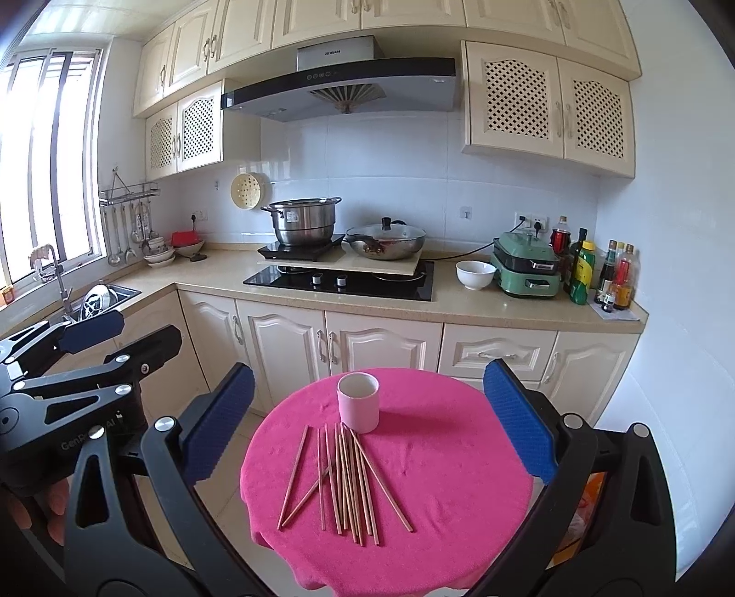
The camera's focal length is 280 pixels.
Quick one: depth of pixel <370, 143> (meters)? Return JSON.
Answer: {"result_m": 1.263}
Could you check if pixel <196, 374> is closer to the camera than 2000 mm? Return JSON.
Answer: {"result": true}
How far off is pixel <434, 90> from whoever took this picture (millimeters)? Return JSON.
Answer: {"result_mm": 824}
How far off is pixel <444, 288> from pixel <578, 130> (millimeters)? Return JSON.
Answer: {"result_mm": 840}
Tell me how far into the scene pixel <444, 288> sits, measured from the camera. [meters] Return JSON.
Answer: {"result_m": 1.038}
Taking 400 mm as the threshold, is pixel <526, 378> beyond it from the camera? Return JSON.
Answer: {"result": true}
